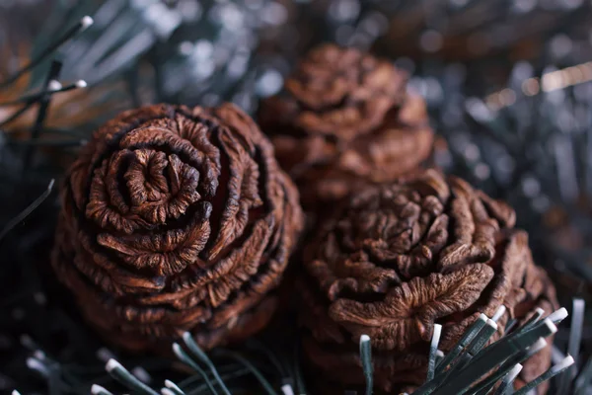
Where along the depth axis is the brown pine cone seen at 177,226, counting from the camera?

~4.5 inches

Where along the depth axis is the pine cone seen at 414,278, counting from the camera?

~4.5 inches

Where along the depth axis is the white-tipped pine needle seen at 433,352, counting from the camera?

~4.3 inches

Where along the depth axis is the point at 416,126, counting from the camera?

~5.9 inches

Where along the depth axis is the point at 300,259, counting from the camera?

~5.1 inches

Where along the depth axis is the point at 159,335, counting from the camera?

~4.8 inches

